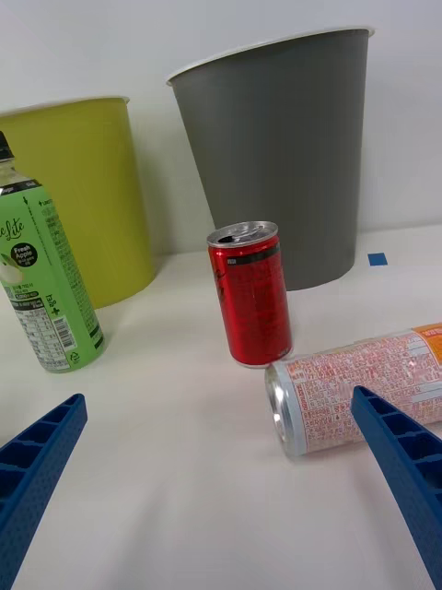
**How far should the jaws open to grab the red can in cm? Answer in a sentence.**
I'd say 5.0 cm.

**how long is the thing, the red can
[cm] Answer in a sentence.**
I make the red can about 11.2 cm.

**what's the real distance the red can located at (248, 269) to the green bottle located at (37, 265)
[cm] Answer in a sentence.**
The distance is about 16.9 cm.

